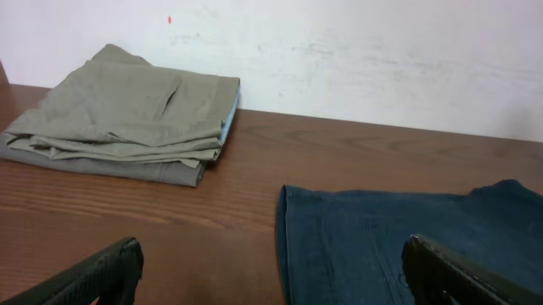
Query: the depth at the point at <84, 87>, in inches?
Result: 17.8 in.
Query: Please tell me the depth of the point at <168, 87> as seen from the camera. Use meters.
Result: 0.500 m.
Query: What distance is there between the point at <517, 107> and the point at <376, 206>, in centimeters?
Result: 47.4 cm.
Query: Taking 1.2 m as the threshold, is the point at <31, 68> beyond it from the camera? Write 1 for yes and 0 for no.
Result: 0
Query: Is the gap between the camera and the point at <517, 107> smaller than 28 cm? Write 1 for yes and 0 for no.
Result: 0
